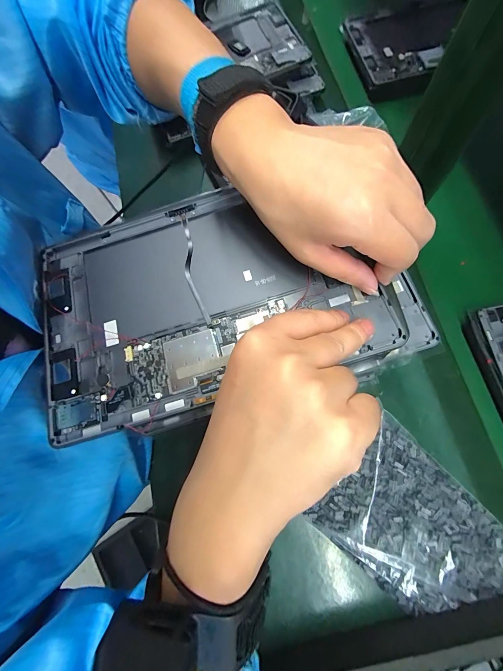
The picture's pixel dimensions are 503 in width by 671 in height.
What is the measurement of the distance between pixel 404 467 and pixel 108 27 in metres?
0.463

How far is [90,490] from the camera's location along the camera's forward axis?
0.243 m

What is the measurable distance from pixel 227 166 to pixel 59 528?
285mm

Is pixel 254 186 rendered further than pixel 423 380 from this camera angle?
No

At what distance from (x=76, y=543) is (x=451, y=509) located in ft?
1.148

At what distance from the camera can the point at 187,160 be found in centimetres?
44.2

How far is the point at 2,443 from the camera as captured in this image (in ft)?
0.598

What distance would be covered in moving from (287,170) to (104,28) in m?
0.182

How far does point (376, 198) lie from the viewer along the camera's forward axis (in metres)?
0.141

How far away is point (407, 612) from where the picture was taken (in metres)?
0.289

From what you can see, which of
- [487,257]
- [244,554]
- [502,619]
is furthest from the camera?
[487,257]

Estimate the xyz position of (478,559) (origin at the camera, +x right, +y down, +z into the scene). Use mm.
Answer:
(226, 223, 289)

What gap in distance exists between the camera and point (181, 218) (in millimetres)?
243

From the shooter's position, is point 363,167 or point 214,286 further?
point 214,286

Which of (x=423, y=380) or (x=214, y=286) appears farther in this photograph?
(x=423, y=380)

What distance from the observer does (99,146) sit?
70.4cm

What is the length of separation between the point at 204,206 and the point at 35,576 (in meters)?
0.291

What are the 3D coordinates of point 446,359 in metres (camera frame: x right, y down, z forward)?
(0.234, 0.028, 0.342)

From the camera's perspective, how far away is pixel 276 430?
0.119 m

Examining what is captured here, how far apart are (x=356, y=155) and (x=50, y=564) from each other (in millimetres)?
324

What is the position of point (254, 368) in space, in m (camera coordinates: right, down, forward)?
(0.001, 0.014, 0.127)

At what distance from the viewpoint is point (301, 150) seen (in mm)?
156

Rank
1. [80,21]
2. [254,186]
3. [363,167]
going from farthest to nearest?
[80,21] > [254,186] > [363,167]
